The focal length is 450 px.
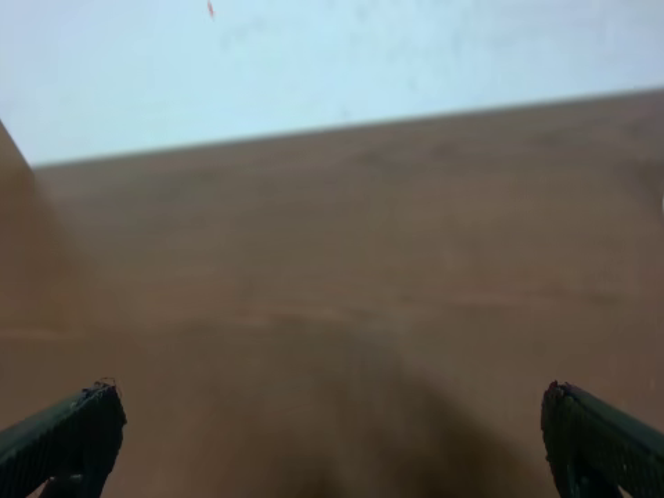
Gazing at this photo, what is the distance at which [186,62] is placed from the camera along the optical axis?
570 millimetres

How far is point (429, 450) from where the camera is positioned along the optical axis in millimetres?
247

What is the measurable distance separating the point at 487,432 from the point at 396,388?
2.29 inches

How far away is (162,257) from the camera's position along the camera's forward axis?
43.7cm

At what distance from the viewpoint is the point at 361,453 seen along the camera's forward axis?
25.1 cm

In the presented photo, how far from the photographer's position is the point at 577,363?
0.898ft

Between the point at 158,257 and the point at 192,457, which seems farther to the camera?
the point at 158,257

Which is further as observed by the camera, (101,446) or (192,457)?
(192,457)

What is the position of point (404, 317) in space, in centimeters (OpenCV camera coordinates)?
(5.2, 4.9, 32.6)

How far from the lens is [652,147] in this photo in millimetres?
449

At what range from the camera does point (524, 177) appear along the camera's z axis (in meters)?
0.44

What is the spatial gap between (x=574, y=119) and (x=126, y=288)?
517 mm

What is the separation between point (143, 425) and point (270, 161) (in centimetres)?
36.2

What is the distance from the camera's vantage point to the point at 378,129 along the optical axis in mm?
591

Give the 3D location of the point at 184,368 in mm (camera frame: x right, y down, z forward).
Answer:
(-106, 86, 322)

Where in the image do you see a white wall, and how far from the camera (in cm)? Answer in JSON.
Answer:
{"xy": [338, 62], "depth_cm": 55.7}

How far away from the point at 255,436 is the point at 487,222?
0.863 feet

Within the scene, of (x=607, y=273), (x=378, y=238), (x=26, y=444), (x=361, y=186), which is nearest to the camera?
(x=26, y=444)
